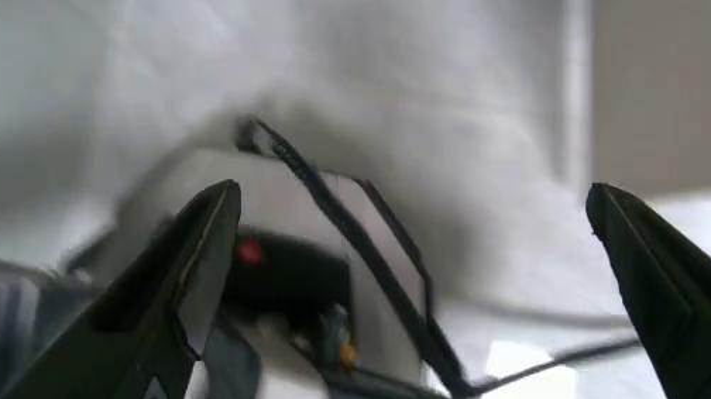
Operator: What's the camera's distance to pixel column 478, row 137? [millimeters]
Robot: That's 763 mm.
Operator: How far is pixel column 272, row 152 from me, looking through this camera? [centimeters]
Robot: The camera is 60.0 cm from pixel column 272, row 152.
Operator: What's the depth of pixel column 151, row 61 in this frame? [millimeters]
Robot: Close to 905 mm.
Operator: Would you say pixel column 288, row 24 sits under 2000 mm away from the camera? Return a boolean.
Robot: True
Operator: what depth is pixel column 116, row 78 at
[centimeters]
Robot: Its depth is about 91.7 cm.
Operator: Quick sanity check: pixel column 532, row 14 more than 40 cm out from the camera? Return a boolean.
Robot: True
